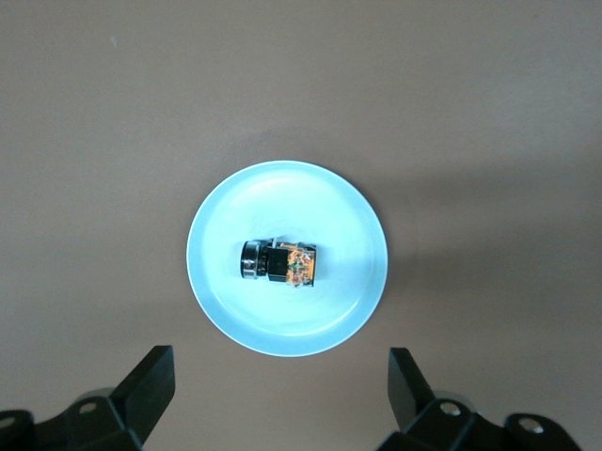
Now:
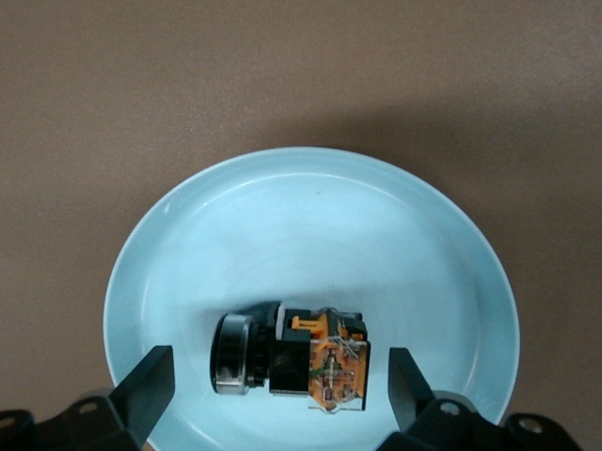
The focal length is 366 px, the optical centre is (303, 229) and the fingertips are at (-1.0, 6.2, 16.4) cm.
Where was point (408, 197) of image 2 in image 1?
[338, 187]
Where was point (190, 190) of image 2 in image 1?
[233, 180]
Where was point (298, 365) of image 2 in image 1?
[282, 261]
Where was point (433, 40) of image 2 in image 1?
[349, 116]
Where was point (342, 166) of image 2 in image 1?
[307, 170]
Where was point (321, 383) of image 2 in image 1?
[292, 272]
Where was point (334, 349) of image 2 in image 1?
[299, 255]
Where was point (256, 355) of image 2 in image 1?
[262, 256]
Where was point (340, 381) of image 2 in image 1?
[302, 271]
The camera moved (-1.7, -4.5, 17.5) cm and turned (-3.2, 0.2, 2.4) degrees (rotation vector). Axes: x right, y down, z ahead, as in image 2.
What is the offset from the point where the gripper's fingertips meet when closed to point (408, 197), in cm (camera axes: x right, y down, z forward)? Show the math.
Same point in image 1: (338, 187)
Lens distortion: small
Without the rotation = (338, 187) rotated by (3.2, -0.2, -2.4) degrees = (335, 165)
Shift in x = 335 - 408 = -73 px
Pixels from centre = 335 - 303 = 32 px
Depth = (focal length · move right - pixels from centre · move ahead) / shift = (366 · (-1.7) - 32 · 17.5) / (-73) = (-622.2 - 560) / (-73) = -1182.2 / (-73) = 16.2 cm
Right of the camera = (x - centre x) · depth / focal length = (408 - 303) · 16.2 / 366 = 4.6 cm
Down from the camera = (y - centre y) · depth / focal length = (197 - 229) · 16.2 / 366 = -1.4 cm
Offset = (right, down, depth) - fingertips = (4.6, -1.4, 16.2) - (-1.0, 6.2, 16.4) = (5.6, -7.6, -0.2) cm
Between the fingers? no
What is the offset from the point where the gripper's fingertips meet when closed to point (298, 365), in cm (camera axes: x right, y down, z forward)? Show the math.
Same point in image 1: (282, 261)
Lens distortion: small
Without the rotation = (282, 261) rotated by (3.2, -0.2, -2.4) degrees = (282, 241)
Shift in y = 241 - 365 = -124 px
Pixels from centre = 241 - 229 = 12 px
Depth = (focal length · move down - pixels from centre · move ahead) / shift = (366 · (-4.5) - 12 · 17.5) / (-124) = (-1647 - 210) / (-124) = -1857 / (-124) = 15.0 cm
Right of the camera = (x - centre x) · depth / focal length = (298 - 303) · 15.0 / 366 = -0.2 cm
Down from the camera = (y - centre y) · depth / focal length = (365 - 229) · 15.0 / 366 = 5.6 cm
Offset = (right, down, depth) - fingertips = (-0.2, 5.6, 15.0) - (-1.0, 6.2, 16.4) = (0.8, -0.6, -1.4) cm
Between the fingers? yes
